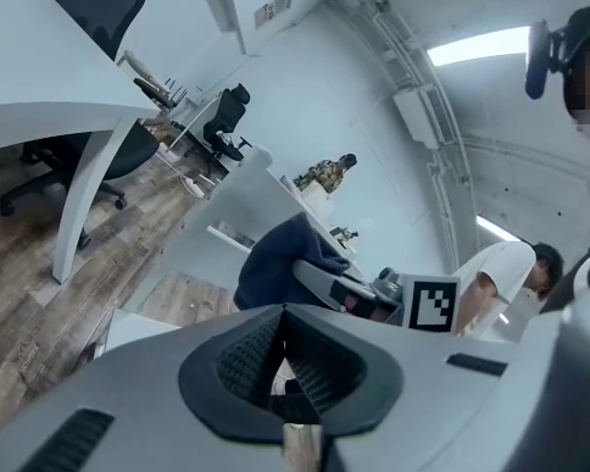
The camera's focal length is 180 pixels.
Point 226,366 closer than point 309,61? True or false? Answer: true
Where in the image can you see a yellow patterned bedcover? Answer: This image doesn't seem to have a yellow patterned bedcover in it.
Which is nearest the camera out of point 408,253 and point 394,94? Answer: point 394,94
Measure the straight-line distance from the cloth near 276,266 to point 206,223. Answer: around 0.12 m
